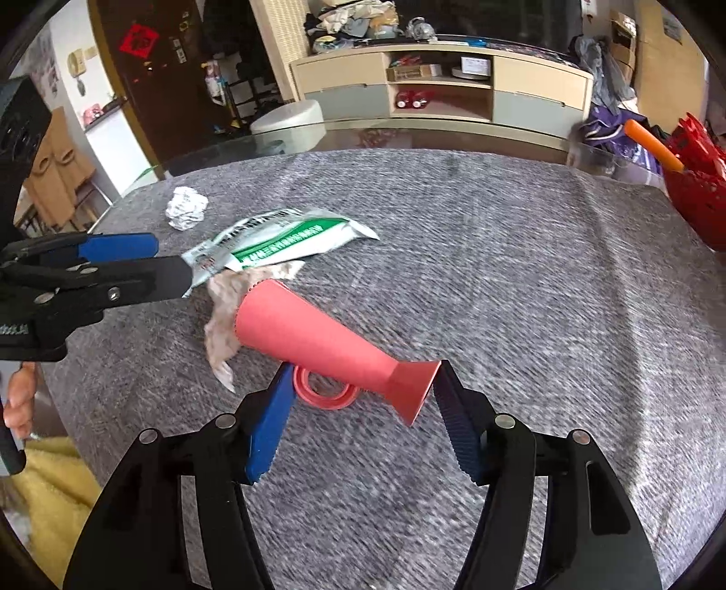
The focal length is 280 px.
From this vantage point, how far off is the point at (599, 337)? A rough figure will do. -> 12 cm
Find the depth of the point at (241, 432). A rough figure will do. -> 7 cm
What's the camera depth reading for the point at (193, 453)? A rough figure will do. -> 6 cm
Determine the distance from the point at (311, 361) to the point at (193, 453). A rough figure will do. -> 6 cm
Give the 3D distance separating the point at (368, 268) and the point at (195, 113). A rough figure will do. -> 244 cm
Work out how far the point at (311, 361) is from the camera's viewpoint. A rough figure will do. -> 11 cm
Depth-wise, the point at (195, 113) or the point at (537, 343): which comes first? -> The point at (537, 343)
What distance is there between the point at (241, 432) and the point at (599, 337)? A rough figure will do. -> 18 cm
